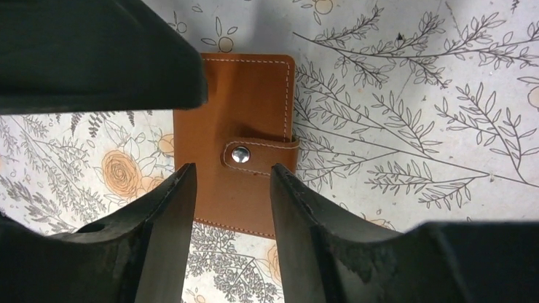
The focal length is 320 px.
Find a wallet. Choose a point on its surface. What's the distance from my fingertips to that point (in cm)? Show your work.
Where the fingertips would meet: at (232, 170), depth ~ 14.9 cm
Wallet: at (234, 135), depth ~ 17.4 cm
Ahead = object depth - fingertip depth = 17.4 - 14.9 = 2.5 cm
Right of the fingertips ~ 0.1 cm
Down from the fingertips ~ -1.6 cm
Straight-line distance = sqrt(ahead**2 + right**2 + down**2) = sqrt(2.5**2 + 0.1**2 + (-1.6)**2) = 3.0 cm
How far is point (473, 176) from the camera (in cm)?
15.1
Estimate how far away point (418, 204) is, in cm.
16.4
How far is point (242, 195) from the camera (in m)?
0.181
